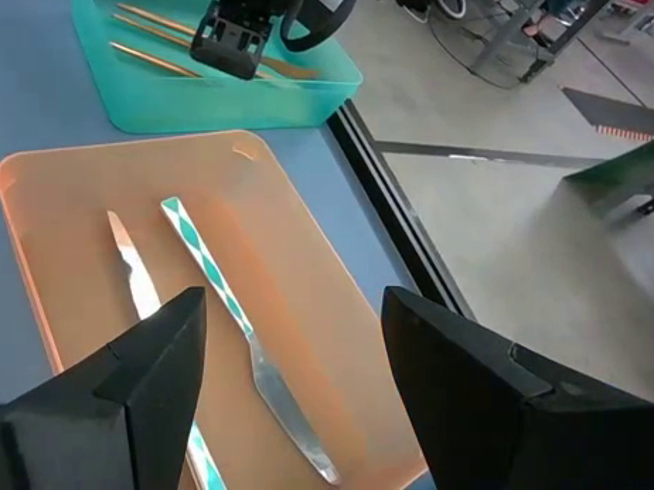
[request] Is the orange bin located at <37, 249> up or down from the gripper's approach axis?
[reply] down
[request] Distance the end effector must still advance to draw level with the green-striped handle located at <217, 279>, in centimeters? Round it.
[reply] 20 centimeters
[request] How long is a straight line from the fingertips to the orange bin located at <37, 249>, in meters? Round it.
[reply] 0.25 meters
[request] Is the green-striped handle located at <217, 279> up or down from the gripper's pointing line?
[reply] down
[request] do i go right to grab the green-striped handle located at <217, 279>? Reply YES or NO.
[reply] NO
